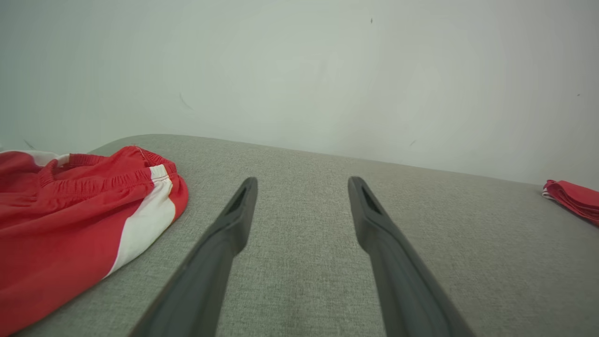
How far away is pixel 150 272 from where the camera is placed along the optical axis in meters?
0.162

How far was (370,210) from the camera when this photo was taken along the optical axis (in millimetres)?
81

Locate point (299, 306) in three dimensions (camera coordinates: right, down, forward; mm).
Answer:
(2, 99, 154)

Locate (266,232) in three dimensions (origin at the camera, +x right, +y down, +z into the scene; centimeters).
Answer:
(-2.7, 6.4, 20.4)

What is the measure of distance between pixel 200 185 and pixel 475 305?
276mm

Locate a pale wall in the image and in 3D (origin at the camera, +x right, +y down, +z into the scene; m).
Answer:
(299, 70), at (0.007, -0.193, 0.481)

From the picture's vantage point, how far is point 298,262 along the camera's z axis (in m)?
0.182

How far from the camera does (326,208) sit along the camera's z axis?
0.800 feet

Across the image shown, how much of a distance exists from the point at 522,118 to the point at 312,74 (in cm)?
51.2

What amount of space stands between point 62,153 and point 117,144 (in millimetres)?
391

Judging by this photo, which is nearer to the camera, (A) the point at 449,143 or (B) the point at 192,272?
(B) the point at 192,272

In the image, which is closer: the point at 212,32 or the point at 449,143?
the point at 212,32

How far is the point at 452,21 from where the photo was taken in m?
0.437

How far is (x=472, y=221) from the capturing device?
0.859 ft

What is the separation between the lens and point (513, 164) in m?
0.569

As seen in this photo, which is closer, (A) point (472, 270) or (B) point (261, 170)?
(A) point (472, 270)

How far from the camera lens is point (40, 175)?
222 millimetres

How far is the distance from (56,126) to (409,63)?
841 millimetres
